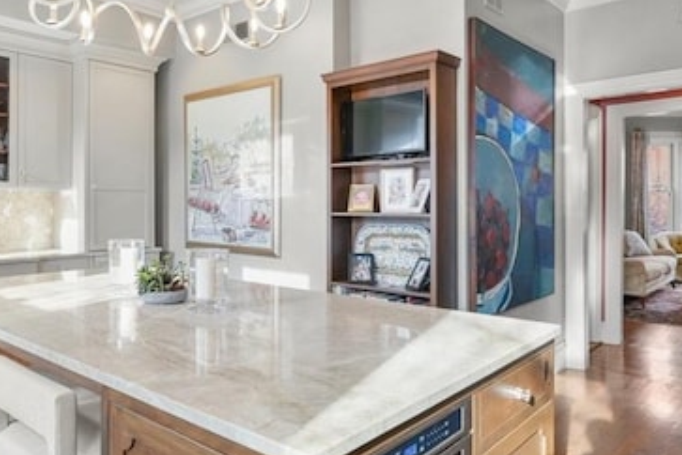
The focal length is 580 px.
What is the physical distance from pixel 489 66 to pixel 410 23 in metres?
0.56

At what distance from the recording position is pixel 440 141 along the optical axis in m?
3.48

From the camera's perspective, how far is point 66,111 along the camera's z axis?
14.3ft

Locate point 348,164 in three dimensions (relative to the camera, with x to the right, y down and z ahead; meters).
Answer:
(0.03, -0.41, 3.77)

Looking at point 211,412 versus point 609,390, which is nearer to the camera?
point 211,412

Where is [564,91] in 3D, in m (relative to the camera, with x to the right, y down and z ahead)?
(1.79, -1.13, 5.04)

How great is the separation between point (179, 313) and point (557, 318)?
3.76m

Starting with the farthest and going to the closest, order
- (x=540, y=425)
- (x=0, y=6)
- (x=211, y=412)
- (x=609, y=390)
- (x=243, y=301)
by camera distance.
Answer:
1. (x=609, y=390)
2. (x=0, y=6)
3. (x=243, y=301)
4. (x=540, y=425)
5. (x=211, y=412)

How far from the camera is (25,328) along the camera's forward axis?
64.8 inches

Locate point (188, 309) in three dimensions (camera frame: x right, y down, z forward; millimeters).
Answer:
(-555, 294, 2033)

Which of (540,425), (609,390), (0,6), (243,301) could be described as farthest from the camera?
(609,390)

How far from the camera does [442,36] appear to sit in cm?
363

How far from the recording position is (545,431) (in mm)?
1925

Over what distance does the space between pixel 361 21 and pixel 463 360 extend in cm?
300

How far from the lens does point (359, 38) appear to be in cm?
398

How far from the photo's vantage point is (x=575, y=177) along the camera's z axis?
5.09 meters

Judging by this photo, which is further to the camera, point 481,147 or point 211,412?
point 481,147

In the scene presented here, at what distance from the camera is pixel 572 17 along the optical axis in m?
5.00

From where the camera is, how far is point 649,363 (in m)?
5.22

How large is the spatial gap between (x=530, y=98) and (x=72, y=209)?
11.9 feet

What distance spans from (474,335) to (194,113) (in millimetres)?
3540

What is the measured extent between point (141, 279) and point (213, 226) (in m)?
2.46

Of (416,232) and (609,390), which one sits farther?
(609,390)
